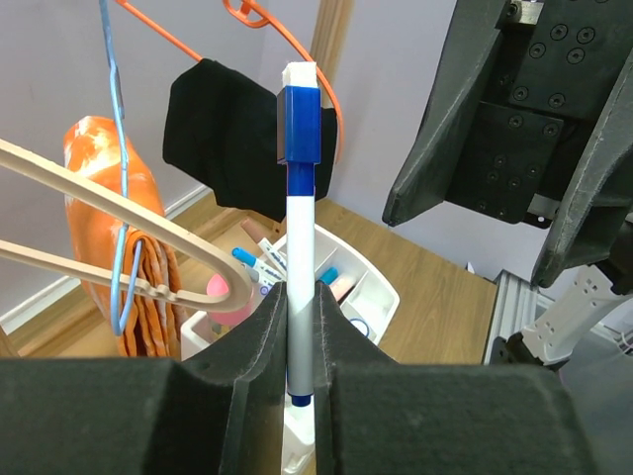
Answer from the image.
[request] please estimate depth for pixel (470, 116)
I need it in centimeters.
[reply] 16.4 cm
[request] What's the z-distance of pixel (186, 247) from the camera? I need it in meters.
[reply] 0.233 m
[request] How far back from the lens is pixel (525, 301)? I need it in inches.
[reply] 35.6 in
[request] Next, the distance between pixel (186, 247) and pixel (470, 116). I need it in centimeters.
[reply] 17.0 cm
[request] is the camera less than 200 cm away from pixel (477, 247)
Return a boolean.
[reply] true
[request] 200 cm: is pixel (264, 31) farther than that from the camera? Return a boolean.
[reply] false
